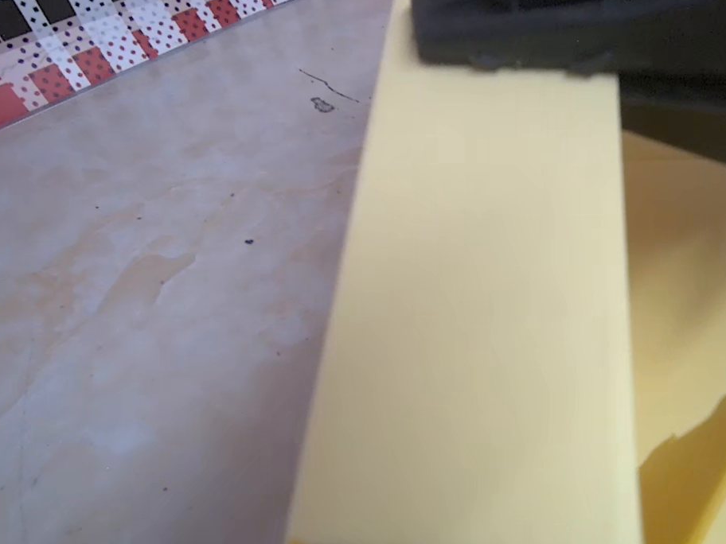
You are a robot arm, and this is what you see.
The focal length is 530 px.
What's the range from the camera to the surface at (x=487, y=259)?
I'd estimate 0.072 m.
Need depth of the surface at (x=158, y=402) from the camera.
Roughly 0.221 m.
How far back from the lens is the surface at (x=500, y=250)?
That's 0.072 m.
